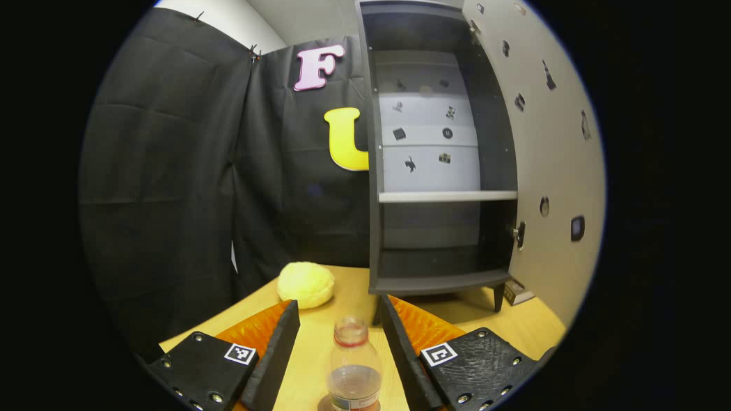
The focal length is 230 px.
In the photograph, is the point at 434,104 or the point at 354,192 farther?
the point at 354,192

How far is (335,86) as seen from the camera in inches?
36.55

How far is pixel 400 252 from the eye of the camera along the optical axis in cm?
71.3

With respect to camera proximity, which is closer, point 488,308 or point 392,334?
point 392,334

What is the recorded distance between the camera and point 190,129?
2.430 ft

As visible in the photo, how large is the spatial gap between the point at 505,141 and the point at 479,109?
202 mm

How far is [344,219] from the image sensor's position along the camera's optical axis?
94.5cm

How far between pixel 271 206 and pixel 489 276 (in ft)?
3.109

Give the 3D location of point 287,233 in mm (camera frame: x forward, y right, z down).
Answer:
(993, -362, 151)

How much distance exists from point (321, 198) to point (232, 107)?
2.635ft

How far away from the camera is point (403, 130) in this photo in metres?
0.698

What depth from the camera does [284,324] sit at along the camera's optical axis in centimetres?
11.1

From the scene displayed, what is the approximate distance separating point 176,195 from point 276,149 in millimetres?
551

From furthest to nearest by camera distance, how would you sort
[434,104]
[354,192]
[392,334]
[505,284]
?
[354,192], [434,104], [505,284], [392,334]

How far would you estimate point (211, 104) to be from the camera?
0.834 metres

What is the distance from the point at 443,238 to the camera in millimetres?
743

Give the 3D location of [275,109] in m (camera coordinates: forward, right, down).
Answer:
(0.987, -0.460, -0.573)
